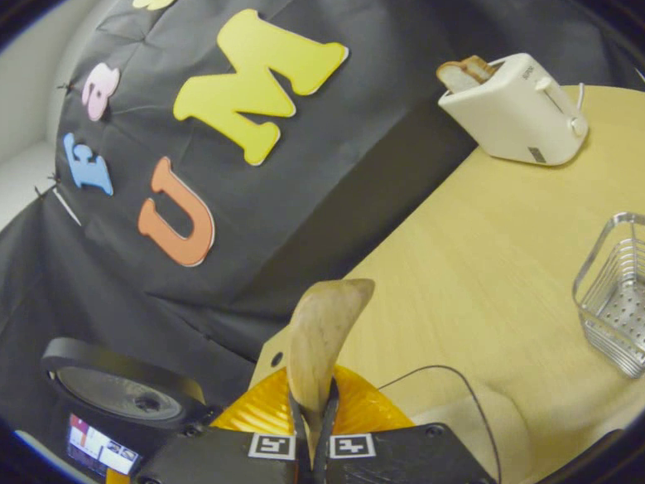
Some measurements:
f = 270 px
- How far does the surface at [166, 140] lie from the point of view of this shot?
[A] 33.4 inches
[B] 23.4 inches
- B
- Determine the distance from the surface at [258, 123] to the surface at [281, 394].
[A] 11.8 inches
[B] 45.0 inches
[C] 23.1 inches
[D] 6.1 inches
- C
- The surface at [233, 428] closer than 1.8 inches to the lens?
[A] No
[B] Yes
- A
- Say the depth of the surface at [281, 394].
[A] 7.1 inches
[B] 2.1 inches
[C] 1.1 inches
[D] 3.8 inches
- D
